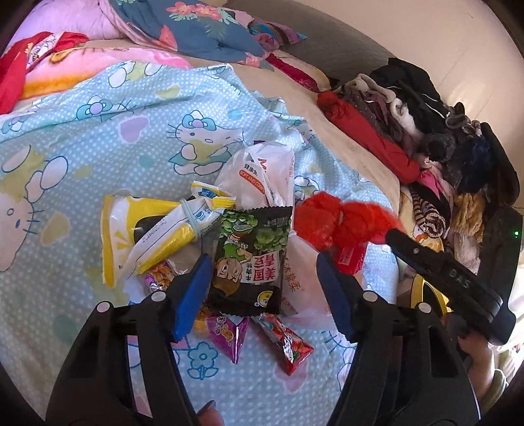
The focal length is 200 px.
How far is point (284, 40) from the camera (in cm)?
108.1
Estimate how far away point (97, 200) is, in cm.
12.5
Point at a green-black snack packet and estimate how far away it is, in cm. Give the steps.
Location: (246, 284)
Edges: (215, 254), (283, 263)
Size in the image = √((283 - 215)² + (263 - 254)²) = 69 px
Real size ≈ 4.4 cm
Distance from the camera = focal length × real size / size in the image = 200 × 4.4 / 69 = 12.8 cm
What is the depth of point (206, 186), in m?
0.165
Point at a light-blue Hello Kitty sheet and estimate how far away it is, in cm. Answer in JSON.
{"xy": [166, 129], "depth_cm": 21.0}
